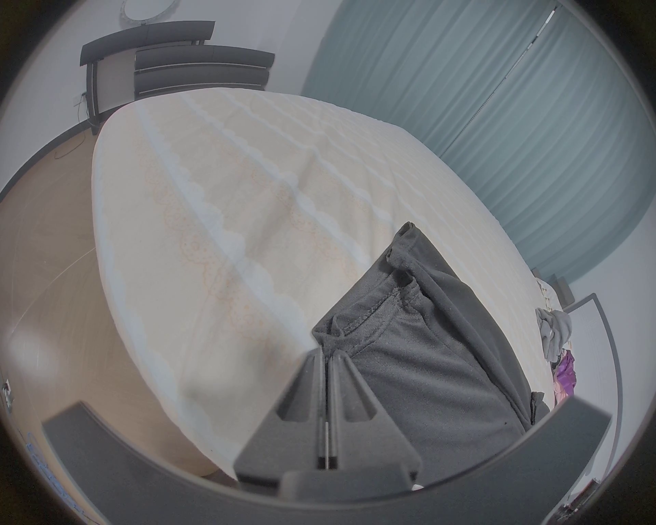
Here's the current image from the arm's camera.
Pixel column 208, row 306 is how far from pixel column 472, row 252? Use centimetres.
39.2 centimetres
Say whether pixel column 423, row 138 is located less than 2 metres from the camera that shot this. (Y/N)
Y
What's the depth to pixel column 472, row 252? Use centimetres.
27.8 centimetres
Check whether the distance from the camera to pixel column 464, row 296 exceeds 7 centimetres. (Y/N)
Y
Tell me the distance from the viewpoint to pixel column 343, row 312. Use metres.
0.108 metres
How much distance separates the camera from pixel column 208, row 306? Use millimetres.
80 millimetres
